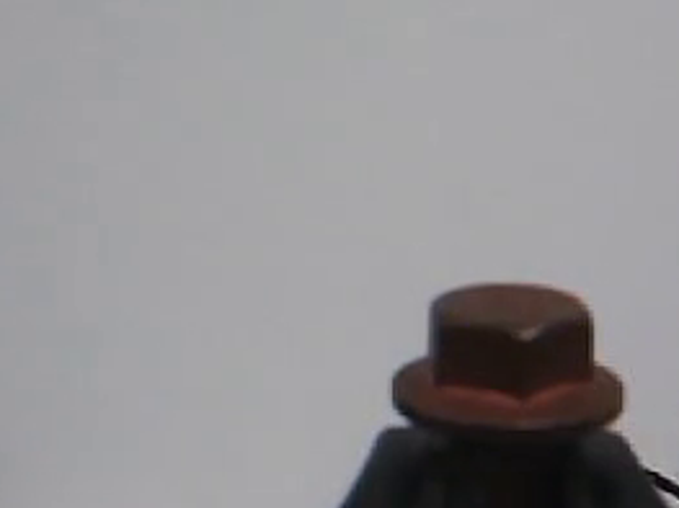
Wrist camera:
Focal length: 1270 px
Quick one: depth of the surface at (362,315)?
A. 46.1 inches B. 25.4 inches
B.
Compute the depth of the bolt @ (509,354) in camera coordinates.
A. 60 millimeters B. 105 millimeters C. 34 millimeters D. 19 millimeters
B.
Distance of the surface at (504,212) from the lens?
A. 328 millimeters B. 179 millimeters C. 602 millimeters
C.
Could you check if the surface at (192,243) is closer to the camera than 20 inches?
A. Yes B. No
B.
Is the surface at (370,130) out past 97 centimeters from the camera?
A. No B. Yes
A.
